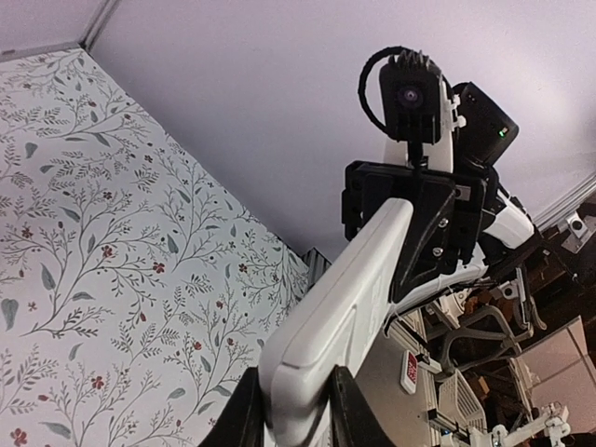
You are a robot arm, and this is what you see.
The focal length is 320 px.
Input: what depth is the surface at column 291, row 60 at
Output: Approximately 546 millimetres.
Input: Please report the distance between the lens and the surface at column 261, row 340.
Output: Roughly 460 millimetres from the viewpoint.
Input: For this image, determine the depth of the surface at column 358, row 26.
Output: Depth: 497 millimetres.
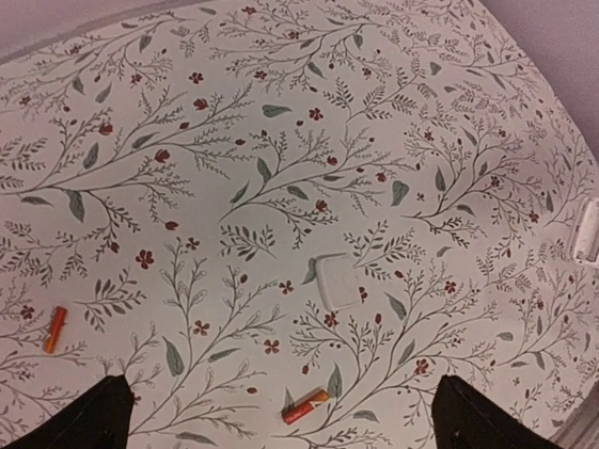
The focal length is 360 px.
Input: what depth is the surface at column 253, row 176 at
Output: Approximately 351 millimetres.
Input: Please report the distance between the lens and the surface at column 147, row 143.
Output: Roughly 340 millimetres from the viewpoint.
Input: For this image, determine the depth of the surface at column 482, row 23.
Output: Depth: 554 millimetres.
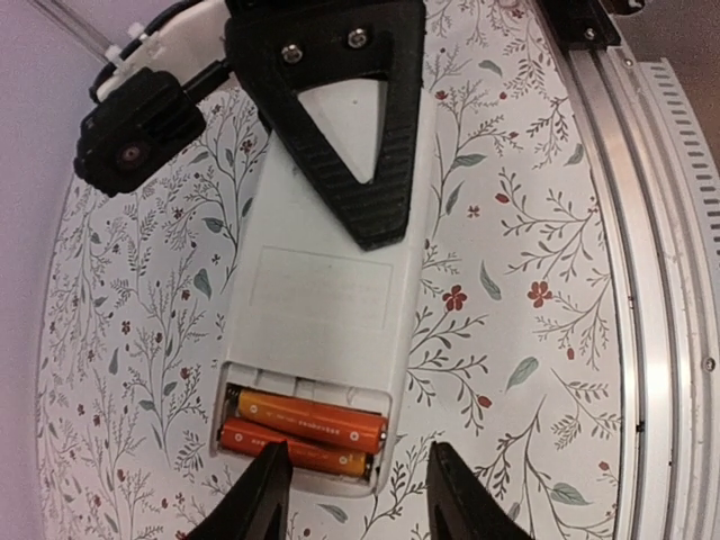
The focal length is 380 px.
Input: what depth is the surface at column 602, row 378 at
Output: Approximately 223 millimetres.
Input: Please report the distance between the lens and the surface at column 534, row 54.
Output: Roughly 306 millimetres from the viewpoint.
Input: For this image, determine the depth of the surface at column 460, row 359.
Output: Depth: 261 millimetres.
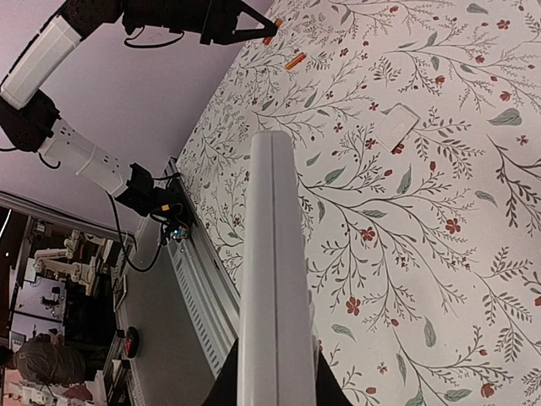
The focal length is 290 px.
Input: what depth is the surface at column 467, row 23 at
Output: Approximately 238 millimetres.
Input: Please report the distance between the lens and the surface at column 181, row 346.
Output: Roughly 475 millimetres from the viewpoint.
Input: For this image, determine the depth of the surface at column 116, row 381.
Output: Depth: 672 millimetres.
